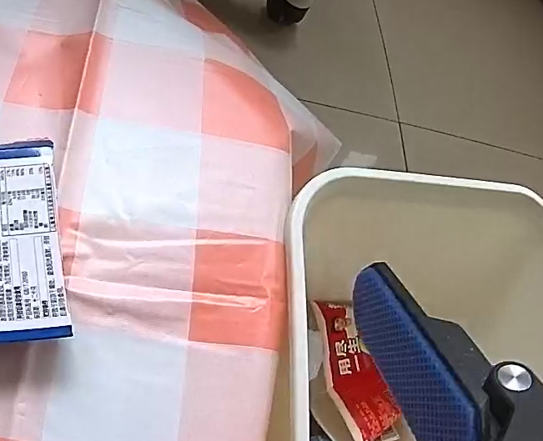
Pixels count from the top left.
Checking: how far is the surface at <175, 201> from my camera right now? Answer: 0.253 m
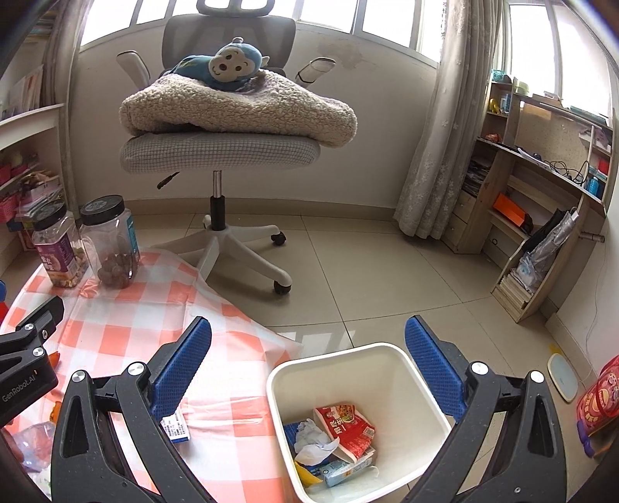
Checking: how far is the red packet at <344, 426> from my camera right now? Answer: 0.397 m
